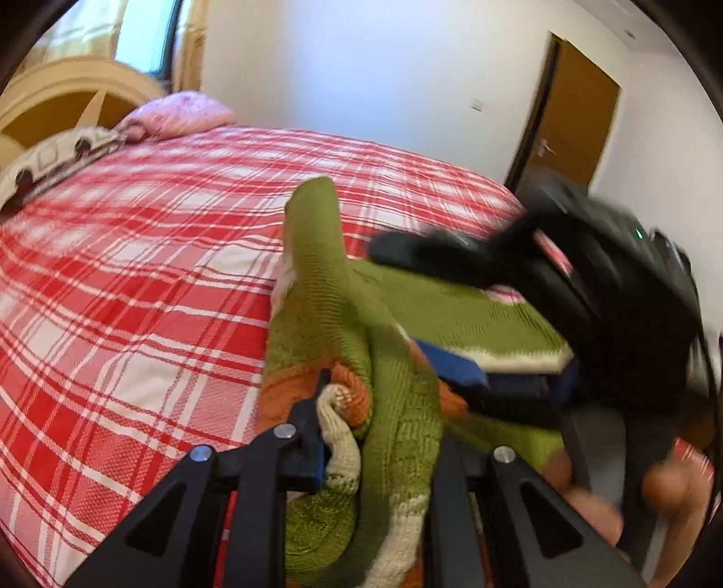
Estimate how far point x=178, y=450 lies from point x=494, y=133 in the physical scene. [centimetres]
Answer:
245.2 cm
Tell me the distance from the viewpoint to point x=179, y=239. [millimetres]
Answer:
298 mm
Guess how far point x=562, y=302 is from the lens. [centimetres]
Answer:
7.7 cm
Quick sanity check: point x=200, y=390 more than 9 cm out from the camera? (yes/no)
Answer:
yes
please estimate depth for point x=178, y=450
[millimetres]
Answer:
129 mm
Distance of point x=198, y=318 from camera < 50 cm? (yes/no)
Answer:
yes
